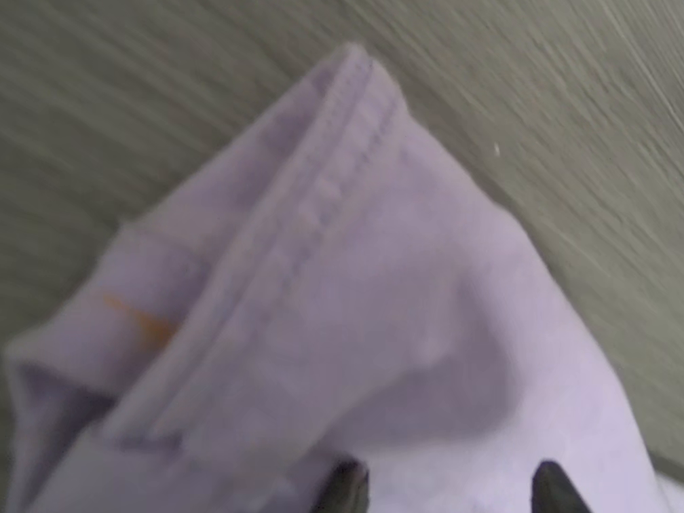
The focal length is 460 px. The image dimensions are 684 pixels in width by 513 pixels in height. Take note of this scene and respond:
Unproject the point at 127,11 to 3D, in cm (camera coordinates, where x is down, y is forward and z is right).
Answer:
(-3.9, 8.4, -3.4)

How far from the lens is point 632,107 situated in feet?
0.467

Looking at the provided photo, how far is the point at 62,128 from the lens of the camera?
8.3cm

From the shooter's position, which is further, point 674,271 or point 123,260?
point 674,271

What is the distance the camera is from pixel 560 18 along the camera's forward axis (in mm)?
125

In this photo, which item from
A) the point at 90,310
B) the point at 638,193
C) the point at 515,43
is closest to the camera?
the point at 90,310

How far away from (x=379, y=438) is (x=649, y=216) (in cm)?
12.7

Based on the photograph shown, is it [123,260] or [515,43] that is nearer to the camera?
[123,260]

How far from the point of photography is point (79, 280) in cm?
8.5

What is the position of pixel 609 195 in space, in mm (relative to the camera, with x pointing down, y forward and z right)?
(-20, 141, 92)

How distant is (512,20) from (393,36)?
0.132 ft

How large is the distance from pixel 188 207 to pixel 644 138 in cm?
15.3

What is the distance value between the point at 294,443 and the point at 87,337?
4.0cm

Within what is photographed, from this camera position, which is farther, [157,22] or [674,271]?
[674,271]

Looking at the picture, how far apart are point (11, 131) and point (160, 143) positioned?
0.062ft

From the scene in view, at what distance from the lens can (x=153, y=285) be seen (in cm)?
8.7

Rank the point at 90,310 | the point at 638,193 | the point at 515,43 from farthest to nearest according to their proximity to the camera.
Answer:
the point at 638,193
the point at 515,43
the point at 90,310

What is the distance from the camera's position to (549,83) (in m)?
0.125

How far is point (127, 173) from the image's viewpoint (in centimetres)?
8.6

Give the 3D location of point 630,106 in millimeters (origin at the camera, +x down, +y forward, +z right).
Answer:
(-50, 142, 102)

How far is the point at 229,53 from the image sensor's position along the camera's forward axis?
0.090 m

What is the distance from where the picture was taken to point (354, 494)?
88mm

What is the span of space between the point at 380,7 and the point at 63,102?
6.3 centimetres
